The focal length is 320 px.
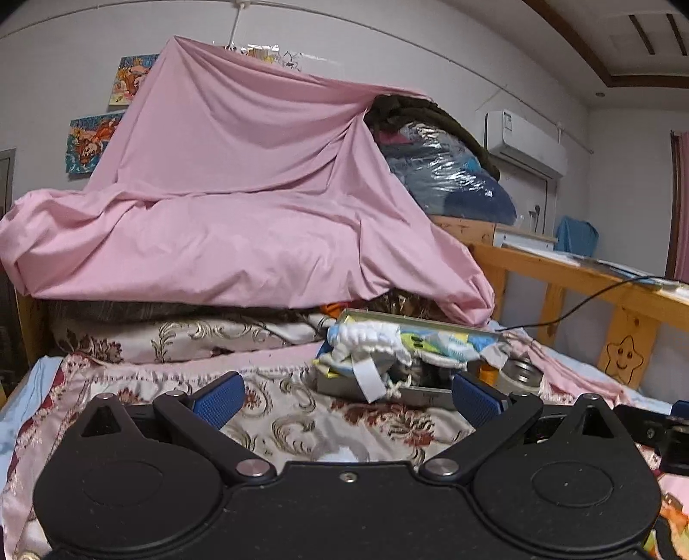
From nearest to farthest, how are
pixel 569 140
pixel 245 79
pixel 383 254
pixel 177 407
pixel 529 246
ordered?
1. pixel 177 407
2. pixel 383 254
3. pixel 529 246
4. pixel 245 79
5. pixel 569 140

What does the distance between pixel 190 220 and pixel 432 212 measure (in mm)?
900

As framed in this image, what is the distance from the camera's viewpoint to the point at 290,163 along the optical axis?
128.3 centimetres

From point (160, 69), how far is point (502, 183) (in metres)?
2.085

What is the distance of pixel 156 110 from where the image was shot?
3.369 feet

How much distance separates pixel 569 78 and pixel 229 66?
2.725 metres

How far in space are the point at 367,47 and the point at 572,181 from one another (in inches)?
80.13

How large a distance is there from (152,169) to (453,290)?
1.186m

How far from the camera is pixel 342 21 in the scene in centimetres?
128.6

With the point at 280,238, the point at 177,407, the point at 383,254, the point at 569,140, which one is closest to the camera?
the point at 177,407

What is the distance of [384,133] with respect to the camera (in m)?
1.326

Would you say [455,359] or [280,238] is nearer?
[455,359]

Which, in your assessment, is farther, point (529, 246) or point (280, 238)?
point (529, 246)

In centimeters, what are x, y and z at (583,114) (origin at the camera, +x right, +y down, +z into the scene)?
(226.9, -178.5, 209.9)

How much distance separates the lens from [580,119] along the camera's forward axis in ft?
6.851

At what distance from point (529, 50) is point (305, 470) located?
292.5 cm

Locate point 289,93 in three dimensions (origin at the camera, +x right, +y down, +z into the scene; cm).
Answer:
(-26.2, -92.3, 121.9)

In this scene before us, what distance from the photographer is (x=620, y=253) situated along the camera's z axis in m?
2.083

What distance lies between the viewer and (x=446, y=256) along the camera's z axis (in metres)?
0.932

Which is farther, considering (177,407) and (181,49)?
(181,49)

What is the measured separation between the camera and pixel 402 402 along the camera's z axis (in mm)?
465

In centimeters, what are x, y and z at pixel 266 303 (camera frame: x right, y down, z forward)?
(-15.6, 0.6, 60.9)

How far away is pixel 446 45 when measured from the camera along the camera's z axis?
1.503 metres
